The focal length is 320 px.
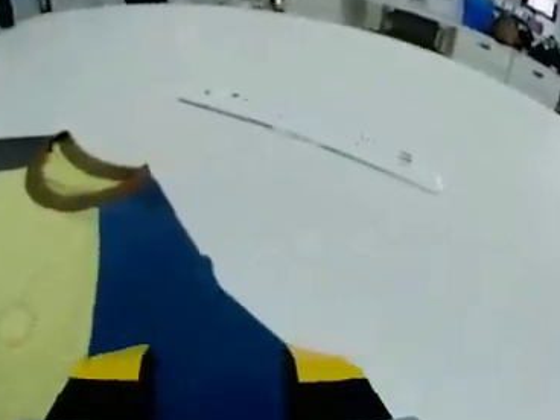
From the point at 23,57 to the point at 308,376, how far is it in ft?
2.81

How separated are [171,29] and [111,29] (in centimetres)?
18.6

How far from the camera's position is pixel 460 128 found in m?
0.38

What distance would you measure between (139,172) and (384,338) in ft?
0.68

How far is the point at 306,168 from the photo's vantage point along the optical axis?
269mm

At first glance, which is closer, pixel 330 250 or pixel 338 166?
pixel 330 250

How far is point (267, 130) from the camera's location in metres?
0.31

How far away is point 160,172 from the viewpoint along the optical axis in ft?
0.81

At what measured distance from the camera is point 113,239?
18.7 cm

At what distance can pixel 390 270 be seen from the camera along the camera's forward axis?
0.660 ft

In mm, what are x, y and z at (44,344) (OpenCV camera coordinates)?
(-123, 75, 128)

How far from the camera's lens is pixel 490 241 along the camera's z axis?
0.757 feet

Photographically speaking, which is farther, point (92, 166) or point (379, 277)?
point (92, 166)

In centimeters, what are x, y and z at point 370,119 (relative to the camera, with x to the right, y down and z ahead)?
(10.6, -10.1, 34.8)

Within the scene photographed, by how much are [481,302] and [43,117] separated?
0.48m

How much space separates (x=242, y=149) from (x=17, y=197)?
20.4cm

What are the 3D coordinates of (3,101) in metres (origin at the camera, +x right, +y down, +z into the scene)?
(-0.423, -0.177, 0.346)

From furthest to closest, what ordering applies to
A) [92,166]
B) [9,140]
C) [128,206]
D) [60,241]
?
[9,140], [92,166], [128,206], [60,241]

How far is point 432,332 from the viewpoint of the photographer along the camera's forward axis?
170 mm

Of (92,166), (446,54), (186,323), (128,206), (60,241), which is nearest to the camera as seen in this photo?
(186,323)

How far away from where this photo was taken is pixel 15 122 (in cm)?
29.7

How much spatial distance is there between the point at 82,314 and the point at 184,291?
0.06 metres

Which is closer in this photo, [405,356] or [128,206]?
[405,356]
